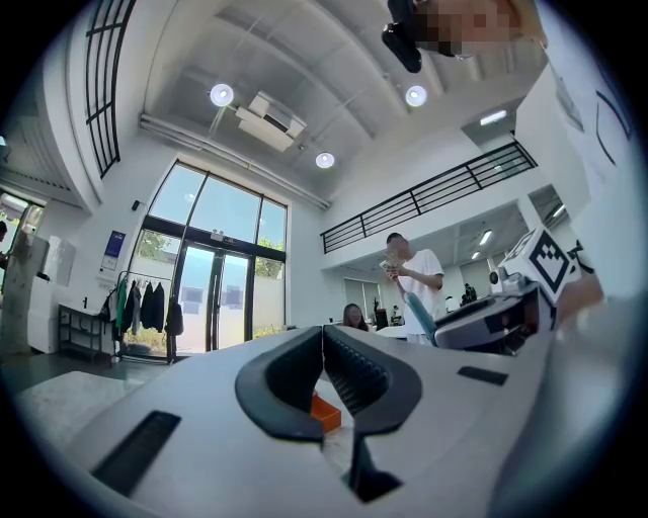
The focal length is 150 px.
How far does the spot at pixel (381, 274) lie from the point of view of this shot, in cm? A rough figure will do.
Approx. 706 centimeters
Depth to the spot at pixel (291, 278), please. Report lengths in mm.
Approx. 3835 millimeters
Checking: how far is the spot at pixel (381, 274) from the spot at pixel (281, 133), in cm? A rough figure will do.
Approx. 677 centimeters
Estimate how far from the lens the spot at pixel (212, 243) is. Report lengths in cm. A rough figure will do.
Approx. 286 centimeters
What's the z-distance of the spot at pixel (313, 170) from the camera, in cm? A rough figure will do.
Approx. 508 centimeters
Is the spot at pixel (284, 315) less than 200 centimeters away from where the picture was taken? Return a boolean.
False
